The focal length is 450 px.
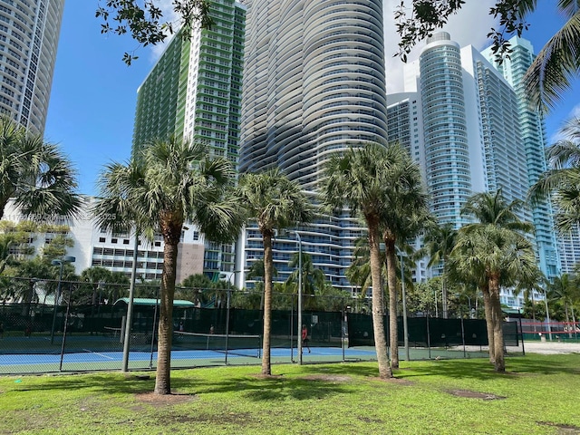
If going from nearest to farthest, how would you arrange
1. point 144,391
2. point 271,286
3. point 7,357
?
1. point 144,391
2. point 271,286
3. point 7,357

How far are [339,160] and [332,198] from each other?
1.64m

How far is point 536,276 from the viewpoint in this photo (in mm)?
25141

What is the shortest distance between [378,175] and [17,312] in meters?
16.7

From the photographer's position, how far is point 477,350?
38031mm

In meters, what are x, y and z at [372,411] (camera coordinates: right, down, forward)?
(1.95, 4.56, 10.49)

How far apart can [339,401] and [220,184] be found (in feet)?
23.6

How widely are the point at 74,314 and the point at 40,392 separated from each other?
13.8 m

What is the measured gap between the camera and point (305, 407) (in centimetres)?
1085

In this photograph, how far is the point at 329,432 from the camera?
848cm

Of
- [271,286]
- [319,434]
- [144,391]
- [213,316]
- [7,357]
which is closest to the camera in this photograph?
[319,434]

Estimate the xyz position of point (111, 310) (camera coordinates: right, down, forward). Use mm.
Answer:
(-10451, 5424, 26109)

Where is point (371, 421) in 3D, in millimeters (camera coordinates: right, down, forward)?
(1716, 4324, 9461)

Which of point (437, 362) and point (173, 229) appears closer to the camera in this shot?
point (173, 229)

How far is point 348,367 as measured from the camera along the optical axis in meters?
20.8

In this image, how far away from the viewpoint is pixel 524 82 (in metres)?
9.91

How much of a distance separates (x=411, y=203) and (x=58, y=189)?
1302cm

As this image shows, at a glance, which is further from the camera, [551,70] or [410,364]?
[410,364]

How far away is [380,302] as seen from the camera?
1733 cm

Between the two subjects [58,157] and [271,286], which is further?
[271,286]

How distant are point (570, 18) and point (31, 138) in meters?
13.7

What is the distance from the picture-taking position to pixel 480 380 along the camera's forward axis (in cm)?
1695

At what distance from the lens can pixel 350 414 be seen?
10141 mm
